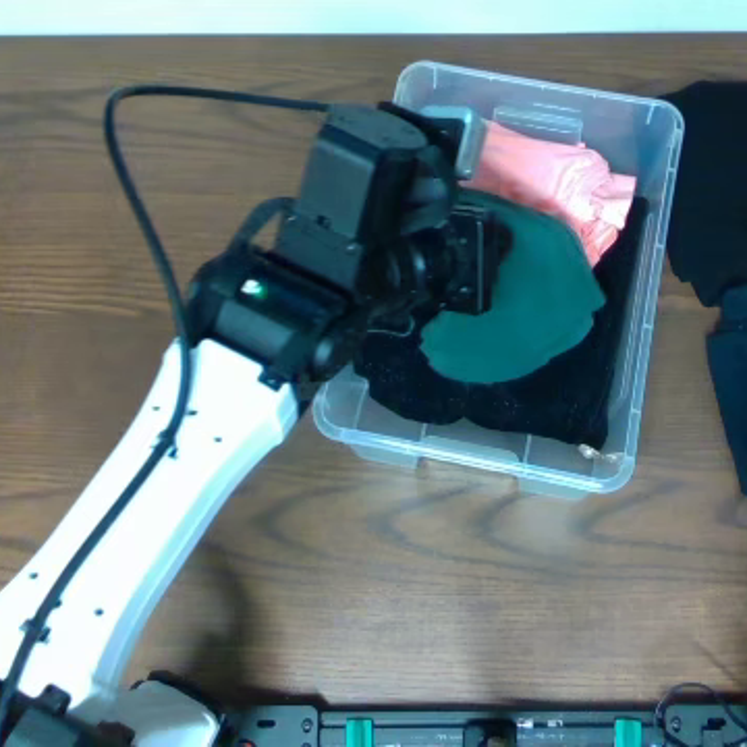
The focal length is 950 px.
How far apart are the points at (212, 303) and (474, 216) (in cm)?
19.0
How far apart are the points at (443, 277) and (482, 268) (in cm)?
2.6
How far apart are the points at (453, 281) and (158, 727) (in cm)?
33.4
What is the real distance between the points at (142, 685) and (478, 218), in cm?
40.0
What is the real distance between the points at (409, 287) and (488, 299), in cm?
5.8
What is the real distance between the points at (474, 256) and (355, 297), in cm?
11.2
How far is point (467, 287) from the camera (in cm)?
61.2
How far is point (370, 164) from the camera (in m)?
0.483
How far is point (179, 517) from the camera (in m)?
0.438
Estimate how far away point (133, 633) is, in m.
0.443
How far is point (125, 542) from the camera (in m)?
0.425
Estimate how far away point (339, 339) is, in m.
0.492
